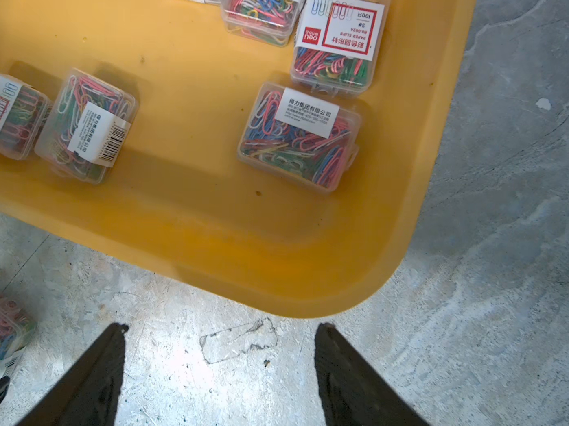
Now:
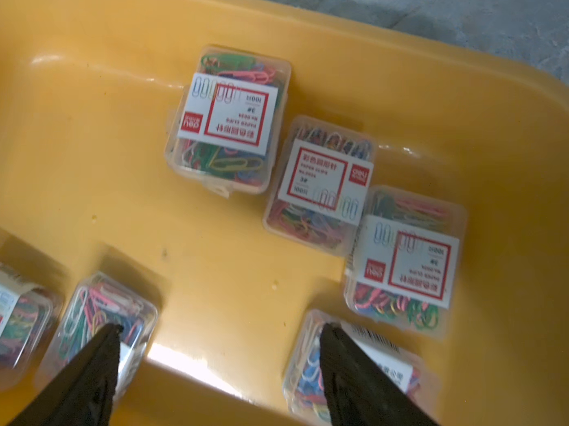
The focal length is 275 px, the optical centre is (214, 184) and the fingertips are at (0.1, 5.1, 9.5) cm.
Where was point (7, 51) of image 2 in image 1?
out of view
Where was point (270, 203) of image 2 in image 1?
out of view
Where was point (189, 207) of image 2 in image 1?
[163, 21]
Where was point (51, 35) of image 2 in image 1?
out of view
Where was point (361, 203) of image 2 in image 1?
out of view
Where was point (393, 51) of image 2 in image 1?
out of view
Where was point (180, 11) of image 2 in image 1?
out of view
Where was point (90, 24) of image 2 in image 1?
out of view
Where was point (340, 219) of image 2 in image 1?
out of view
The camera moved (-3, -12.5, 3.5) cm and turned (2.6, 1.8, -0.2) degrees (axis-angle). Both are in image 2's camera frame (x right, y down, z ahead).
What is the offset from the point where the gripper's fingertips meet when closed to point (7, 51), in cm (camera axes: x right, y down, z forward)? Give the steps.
Same point in image 1: out of view, so can't triangulate
Depth by eye ≈ 20.7 cm
Right of the camera ≈ -15.7 cm
Down from the camera ≈ -9.4 cm
From the fingertips = (right, down, depth) - fingertips = (-15.7, -9.4, 20.7) - (0.1, 5.1, 9.5) = (-15.8, -14.5, 11.2) cm
Is that point where the fingertips would close? no
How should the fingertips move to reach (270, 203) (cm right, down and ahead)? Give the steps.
Same point in image 1: out of view, so can't triangulate
Depth by eye ≈ 16.1 cm
Right of the camera = (x - centre x) · depth / focal length = (270 - 214) · 16.1 / 275 = 3.3 cm
Down from the camera = (y - centre y) · depth / focal length = (203 - 184) · 16.1 / 275 = 1.1 cm
From the fingertips = (right, down, depth) - fingertips = (3.3, 1.1, 16.1) - (0.1, 5.1, 9.5) = (3.2, -4.0, 6.6) cm
Is that point where the fingertips would close? no
